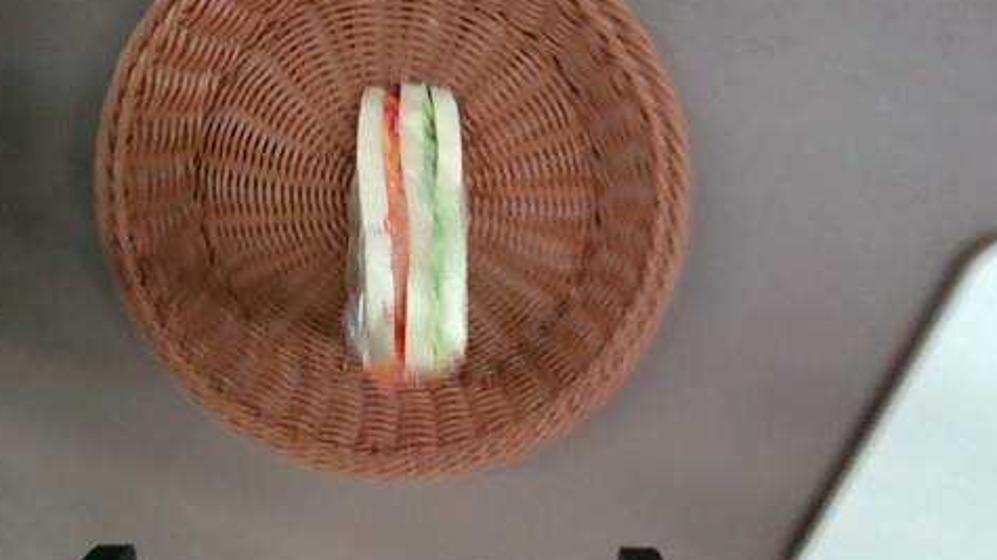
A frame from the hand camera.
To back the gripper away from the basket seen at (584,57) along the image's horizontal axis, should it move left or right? left
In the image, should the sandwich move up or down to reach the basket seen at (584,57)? up
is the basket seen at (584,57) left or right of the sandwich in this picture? right
